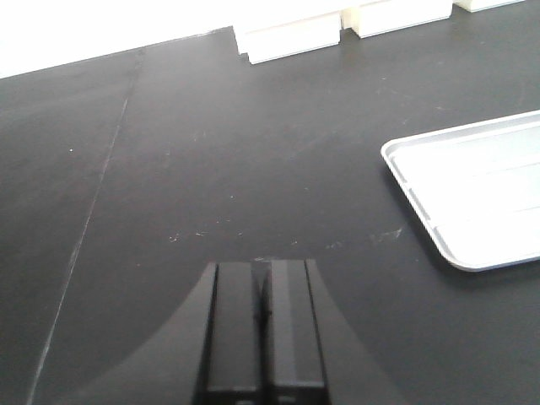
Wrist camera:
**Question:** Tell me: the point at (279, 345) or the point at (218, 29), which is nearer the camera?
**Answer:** point at (279, 345)

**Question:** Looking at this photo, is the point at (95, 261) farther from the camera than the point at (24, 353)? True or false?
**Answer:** True.

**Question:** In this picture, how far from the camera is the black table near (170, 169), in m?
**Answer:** 0.412

